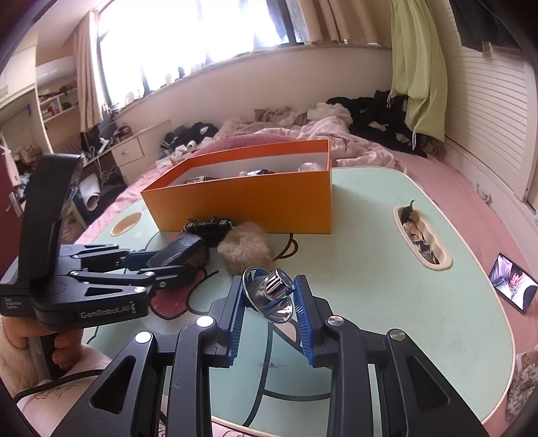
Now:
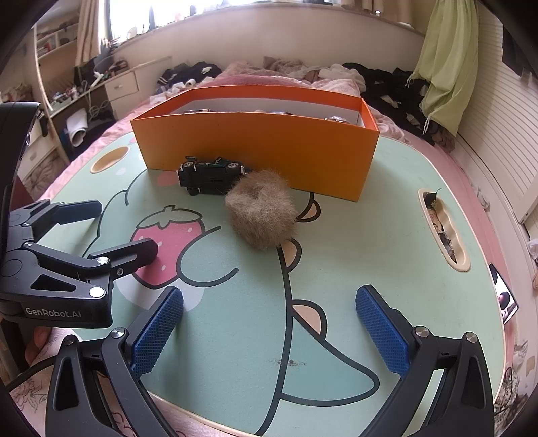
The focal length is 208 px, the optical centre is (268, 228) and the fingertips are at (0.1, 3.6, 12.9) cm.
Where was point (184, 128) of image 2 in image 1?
[185, 196]
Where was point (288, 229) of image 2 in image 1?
[265, 264]
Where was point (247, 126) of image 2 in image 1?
[232, 190]
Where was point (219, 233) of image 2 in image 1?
[217, 276]
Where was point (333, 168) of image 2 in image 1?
[303, 211]
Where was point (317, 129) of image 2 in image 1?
[285, 182]
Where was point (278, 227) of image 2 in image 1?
[256, 263]
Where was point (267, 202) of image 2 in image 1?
[245, 246]
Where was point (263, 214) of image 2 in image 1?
[242, 255]
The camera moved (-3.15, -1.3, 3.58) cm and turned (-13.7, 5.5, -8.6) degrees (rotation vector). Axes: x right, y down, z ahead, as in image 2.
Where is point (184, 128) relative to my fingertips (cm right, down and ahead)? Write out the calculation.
In image 1: (185, 196)
Lens distortion: too large to triangulate
Estimated depth ≈ 15.8 cm
Right of the camera ≈ -7.5 cm
Down from the camera ≈ -8.9 cm
Offset = (right, down, depth) − fingertips = (-7.5, -8.9, 15.8) − (0.1, 3.6, 12.9) = (-7.6, -12.5, 2.9) cm
Is that point where the fingertips would close? no
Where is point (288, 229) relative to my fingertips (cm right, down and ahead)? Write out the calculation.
In image 1: (265, 264)
Lens distortion: small
With the camera's turn undone = (265, 264) rotated by (13.7, -5.5, 8.6) degrees = (243, 212)
Shift in x = 243 − 288 = -45 px
Pixels from centre = 243 − 268 = -25 px
Depth = (focal length × move right − pixels from centre × move ahead) ÷ shift = (208 × (-3.15) − (-25) × 3.58) ÷ (-45) = (-655.2 − (-89.5)) ÷ (-45) = -565.7 ÷ (-45) = 12.6 cm
Right of the camera = (x − centre x) × depth ÷ focal length = (288 − 268) × 12.6 ÷ 208 = 1.2 cm
Down from the camera = (y − centre y) × depth ÷ focal length = (229 − 228) × 12.6 ÷ 208 = 0.1 cm
Offset = (right, down, depth) − fingertips = (1.2, 0.1, 12.6) − (0.1, 3.6, 12.9) = (1.1, -3.5, -0.3) cm
Is that point where the fingertips would close? no
